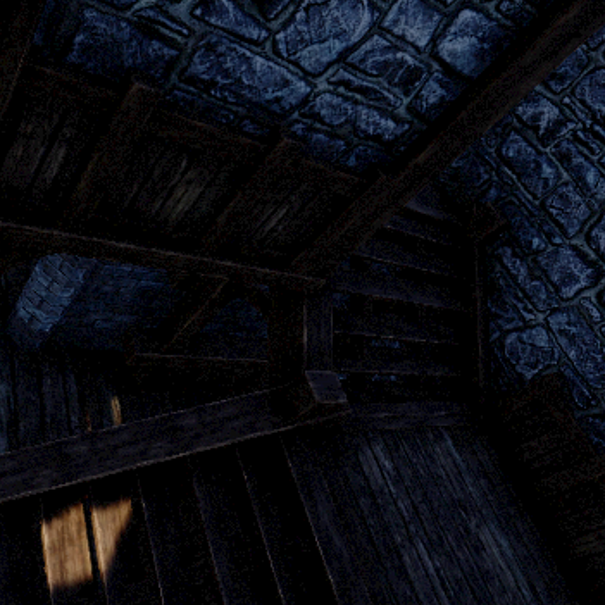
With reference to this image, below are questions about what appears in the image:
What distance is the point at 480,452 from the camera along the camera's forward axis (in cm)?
682

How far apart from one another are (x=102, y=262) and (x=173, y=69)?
3776 millimetres

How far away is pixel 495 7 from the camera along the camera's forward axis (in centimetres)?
332

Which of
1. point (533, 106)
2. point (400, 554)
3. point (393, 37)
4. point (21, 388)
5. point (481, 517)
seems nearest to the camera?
point (393, 37)

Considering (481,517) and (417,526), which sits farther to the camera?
(481,517)

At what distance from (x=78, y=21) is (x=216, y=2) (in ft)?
2.16

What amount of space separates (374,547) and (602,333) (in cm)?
356

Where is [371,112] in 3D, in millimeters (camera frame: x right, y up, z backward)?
(398, 1210, -3628)

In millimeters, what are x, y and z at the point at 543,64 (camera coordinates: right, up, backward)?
(1420, 1460, -3674)

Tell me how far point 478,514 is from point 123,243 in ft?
15.2

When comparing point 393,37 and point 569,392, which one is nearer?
point 393,37

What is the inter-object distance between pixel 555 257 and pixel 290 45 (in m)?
5.06

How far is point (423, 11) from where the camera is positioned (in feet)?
10.3

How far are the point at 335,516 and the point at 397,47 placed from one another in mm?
3477

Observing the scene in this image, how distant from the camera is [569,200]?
6.97 metres

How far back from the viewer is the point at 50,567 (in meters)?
3.81

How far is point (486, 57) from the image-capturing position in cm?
363

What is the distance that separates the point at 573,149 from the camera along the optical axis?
7.00 meters

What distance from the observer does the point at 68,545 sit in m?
3.97

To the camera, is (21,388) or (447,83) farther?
(21,388)

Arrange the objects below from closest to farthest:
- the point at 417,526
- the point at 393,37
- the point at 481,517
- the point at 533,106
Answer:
the point at 393,37, the point at 417,526, the point at 481,517, the point at 533,106

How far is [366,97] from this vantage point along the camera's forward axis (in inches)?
138

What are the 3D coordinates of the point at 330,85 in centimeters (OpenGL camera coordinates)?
(13, 128, -330)
